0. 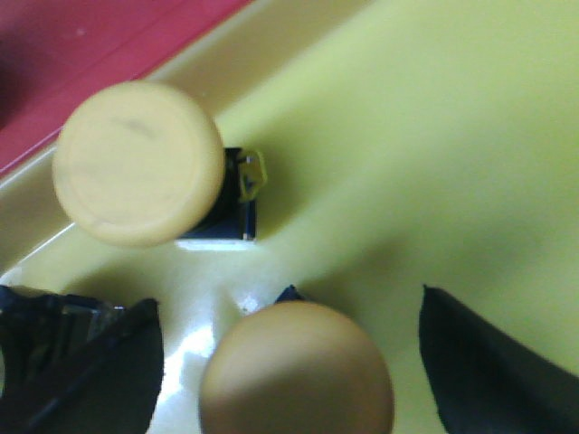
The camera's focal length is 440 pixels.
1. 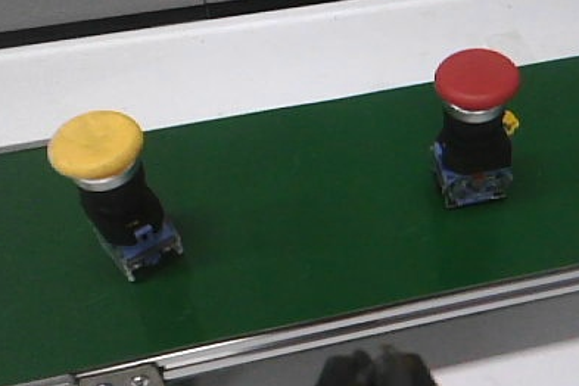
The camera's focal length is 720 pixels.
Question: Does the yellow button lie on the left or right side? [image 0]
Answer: left

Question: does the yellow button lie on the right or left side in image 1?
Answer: left

